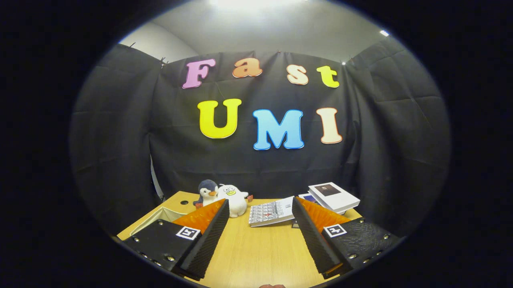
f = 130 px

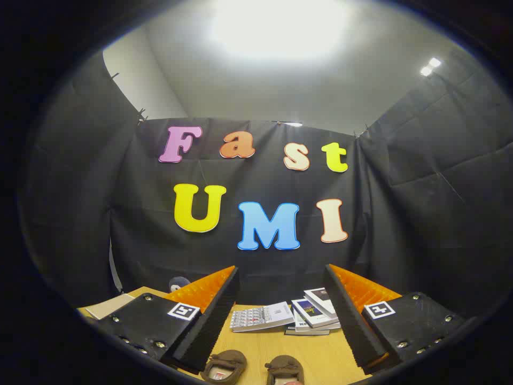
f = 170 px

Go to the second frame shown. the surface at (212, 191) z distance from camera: 104.5 cm.
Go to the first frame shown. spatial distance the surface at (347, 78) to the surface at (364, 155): 81.4 cm.
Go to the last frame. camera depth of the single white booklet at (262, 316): 50.2 cm.
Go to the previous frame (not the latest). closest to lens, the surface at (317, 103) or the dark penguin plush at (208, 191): The dark penguin plush at (208, 191).
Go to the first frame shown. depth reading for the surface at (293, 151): 90.1 cm.
